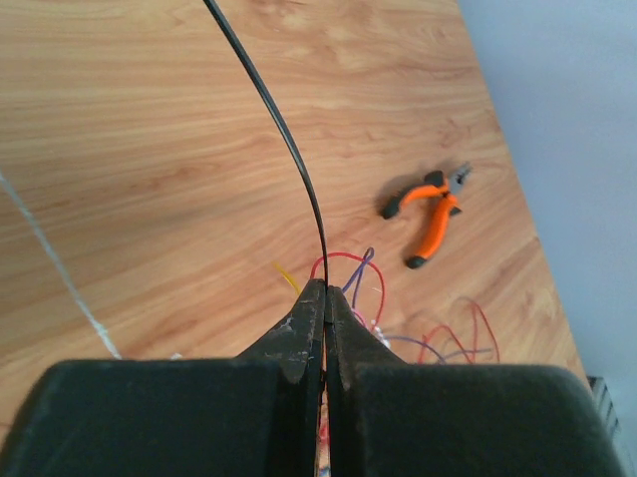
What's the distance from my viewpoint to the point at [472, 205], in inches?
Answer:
Estimated at 17.2 inches.
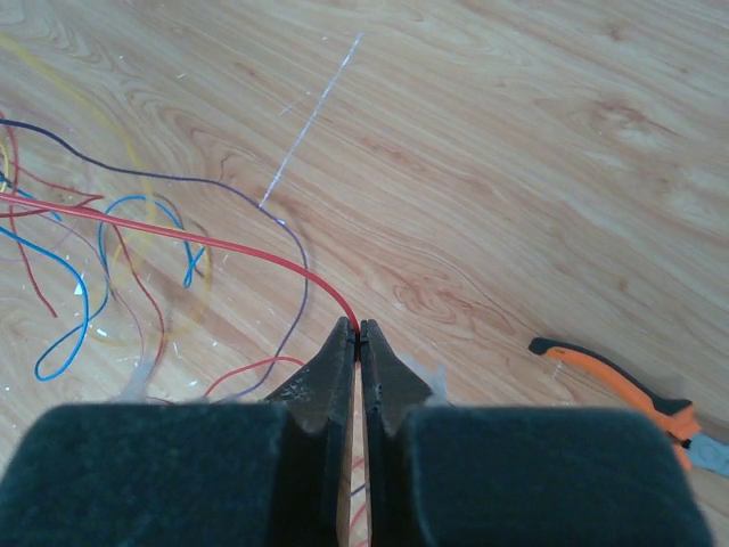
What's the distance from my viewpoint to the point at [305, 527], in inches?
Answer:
Estimated at 1.9 inches.
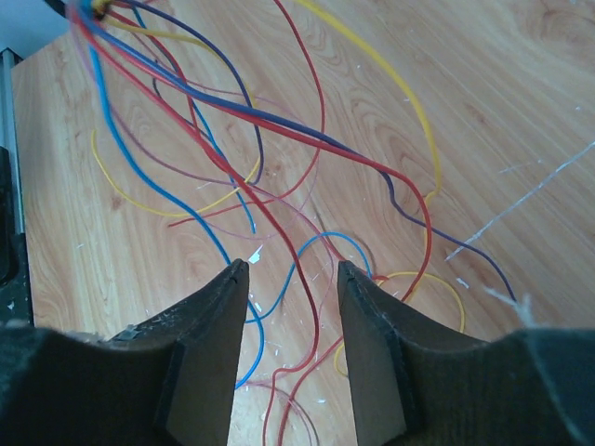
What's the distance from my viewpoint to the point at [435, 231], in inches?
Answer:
Estimated at 10.6 inches.
